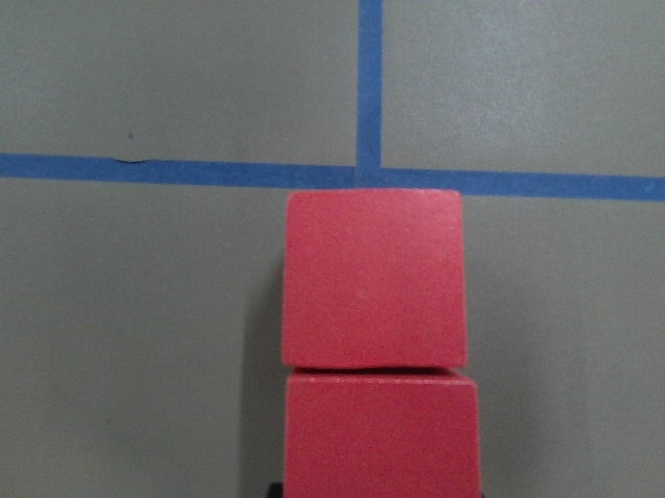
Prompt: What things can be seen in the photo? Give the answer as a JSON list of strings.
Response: ["red block", "red block", "blue tape", "grey surface"]

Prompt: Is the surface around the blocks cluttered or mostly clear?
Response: Mostly clear

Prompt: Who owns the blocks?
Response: Can't tell from the photo

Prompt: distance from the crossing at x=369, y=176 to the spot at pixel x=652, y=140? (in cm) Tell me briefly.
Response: Estimated: 11 cm.

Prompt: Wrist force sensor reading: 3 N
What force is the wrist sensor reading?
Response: The wrist force sensor reads 3 N.

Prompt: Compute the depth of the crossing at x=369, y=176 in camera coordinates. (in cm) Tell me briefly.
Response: Maybe 19 cm.

